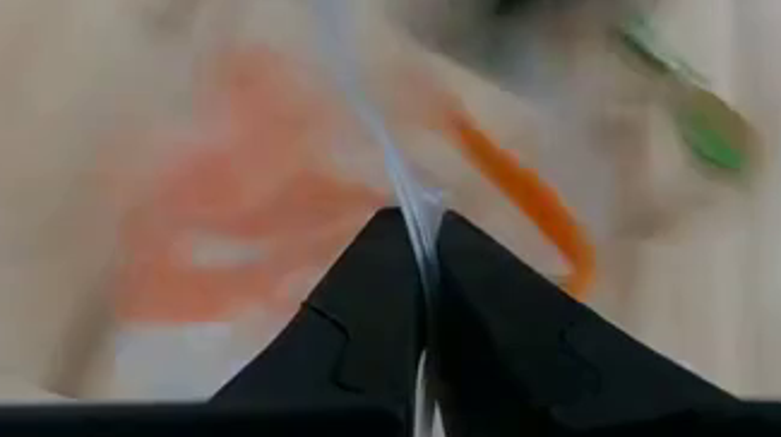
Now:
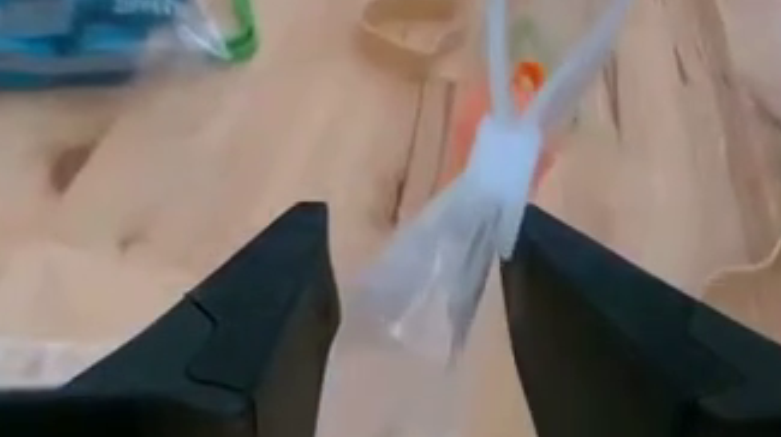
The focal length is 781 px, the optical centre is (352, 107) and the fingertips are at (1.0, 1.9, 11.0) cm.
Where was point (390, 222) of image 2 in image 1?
[175, 26]
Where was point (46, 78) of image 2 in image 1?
out of view
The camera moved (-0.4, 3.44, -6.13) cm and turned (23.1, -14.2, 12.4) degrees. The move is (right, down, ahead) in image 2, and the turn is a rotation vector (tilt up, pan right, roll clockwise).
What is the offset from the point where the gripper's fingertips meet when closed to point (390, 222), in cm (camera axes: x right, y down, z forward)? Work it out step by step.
Match in image 1: (175, 26)
Lens distortion: small
Without the rotation = (175, 26) rotated by (-23.1, 14.2, -12.4) degrees = (391, 366)
Disparity in y = 366 - 222 = 144 px
Pixels from centre = 366 - 107 = 259 px
Depth = (focal length * move down - pixels from centre * move ahead) / disparity = (781 * 3.44 - 259 * (-6.13)) / 144 = (2686.64 - (-1587.67)) / 144 = 4274.31 / 144 = 29.7 cm
Right of the camera = (x - centre x) * depth / focal length = (390 - 352) * 29.7 / 781 = 1.4 cm
Down from the camera = (y - centre y) * depth / focal length = (222 - 107) * 29.7 / 781 = 4.4 cm
From the fingertips = (right, down, depth) - fingertips = (1.4, 4.4, 29.7) - (1.0, 1.9, 11.0) = (0.4, 2.5, 18.7) cm
Would the fingertips close on that exact spot? no
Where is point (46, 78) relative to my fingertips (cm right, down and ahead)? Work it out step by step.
Match in image 1: out of view, so can't triangulate
Depth: about 31.1 cm
Right of the camera = (x - centre x) * depth / focal length = (46 - 352) * 31.1 / 781 = -12.2 cm
Down from the camera = (y - centre y) * depth / focal length = (78 - 107) * 31.1 / 781 = -1.2 cm
From the fingertips = (right, down, depth) - fingertips = (-12.2, -1.2, 31.1) - (1.0, 1.9, 11.0) = (-13.2, -3.1, 20.1) cm
Would the fingertips close on that exact spot? no
